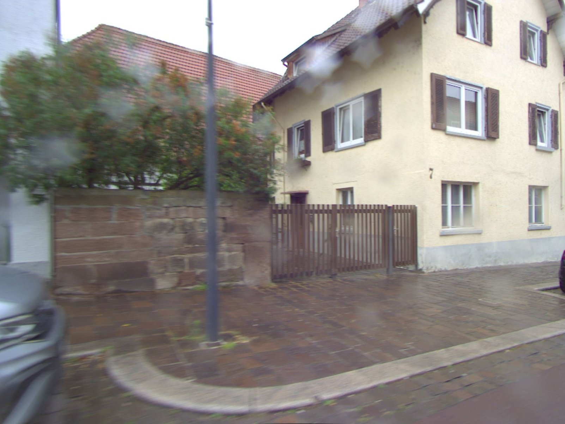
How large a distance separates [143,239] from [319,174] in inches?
329

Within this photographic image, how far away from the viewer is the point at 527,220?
12.1 metres

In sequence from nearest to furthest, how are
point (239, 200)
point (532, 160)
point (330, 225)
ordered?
point (239, 200), point (330, 225), point (532, 160)

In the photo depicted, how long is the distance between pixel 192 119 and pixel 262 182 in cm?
176

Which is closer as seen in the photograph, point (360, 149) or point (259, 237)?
point (259, 237)

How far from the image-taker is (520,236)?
11659mm

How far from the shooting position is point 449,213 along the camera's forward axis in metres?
10.3

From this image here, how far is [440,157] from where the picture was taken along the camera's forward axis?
9.76 metres

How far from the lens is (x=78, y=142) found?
5729mm

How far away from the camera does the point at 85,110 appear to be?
16.6 feet

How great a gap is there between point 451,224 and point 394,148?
2825 mm

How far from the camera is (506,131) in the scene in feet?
37.1

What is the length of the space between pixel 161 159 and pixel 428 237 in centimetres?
716

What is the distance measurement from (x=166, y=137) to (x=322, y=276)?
14.7 feet

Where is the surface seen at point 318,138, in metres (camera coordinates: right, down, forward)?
(1.40, -2.71, 13.35)

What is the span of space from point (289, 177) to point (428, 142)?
22.4ft

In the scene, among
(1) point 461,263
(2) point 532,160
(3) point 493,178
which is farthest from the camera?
(2) point 532,160

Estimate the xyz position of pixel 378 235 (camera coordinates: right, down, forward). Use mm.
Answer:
(3024, 713, 10792)

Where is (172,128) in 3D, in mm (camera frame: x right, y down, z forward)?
(-1947, -1423, 6334)

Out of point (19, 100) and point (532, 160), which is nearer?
point (19, 100)

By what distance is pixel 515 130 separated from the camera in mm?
11544

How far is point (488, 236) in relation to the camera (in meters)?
10.8

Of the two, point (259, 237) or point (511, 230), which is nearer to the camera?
point (259, 237)
